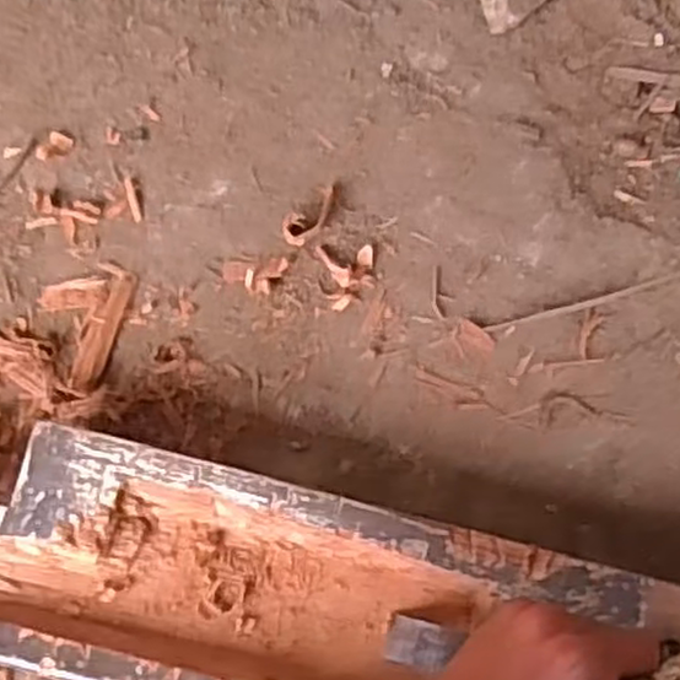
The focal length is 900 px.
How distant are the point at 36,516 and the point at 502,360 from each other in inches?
11.40

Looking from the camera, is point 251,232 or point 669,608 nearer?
point 669,608

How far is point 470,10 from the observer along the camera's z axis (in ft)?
2.039

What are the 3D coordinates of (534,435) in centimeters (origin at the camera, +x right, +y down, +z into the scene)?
(12.3, 6.0, 55.9)

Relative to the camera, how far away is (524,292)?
1.892ft

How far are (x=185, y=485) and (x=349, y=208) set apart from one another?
8.26 inches

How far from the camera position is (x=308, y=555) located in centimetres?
51.9

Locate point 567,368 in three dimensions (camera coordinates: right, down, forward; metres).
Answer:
(0.145, 0.018, 0.562)

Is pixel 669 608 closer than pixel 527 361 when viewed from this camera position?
Yes

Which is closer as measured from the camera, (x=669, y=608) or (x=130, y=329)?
(x=669, y=608)

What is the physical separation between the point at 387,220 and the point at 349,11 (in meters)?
0.145

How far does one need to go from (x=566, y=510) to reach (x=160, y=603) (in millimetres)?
253

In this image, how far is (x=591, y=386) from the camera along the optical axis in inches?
22.10

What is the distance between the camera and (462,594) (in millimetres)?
509

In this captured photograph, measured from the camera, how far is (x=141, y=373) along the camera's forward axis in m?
0.573

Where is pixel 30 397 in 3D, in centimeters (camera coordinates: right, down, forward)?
(-18.9, 3.6, 56.5)

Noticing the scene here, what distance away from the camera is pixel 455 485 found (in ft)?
1.837

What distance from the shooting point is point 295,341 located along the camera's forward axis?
1.883 feet

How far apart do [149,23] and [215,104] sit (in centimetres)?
6.7

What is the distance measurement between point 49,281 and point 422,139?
0.256 m

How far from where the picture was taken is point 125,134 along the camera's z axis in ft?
1.976
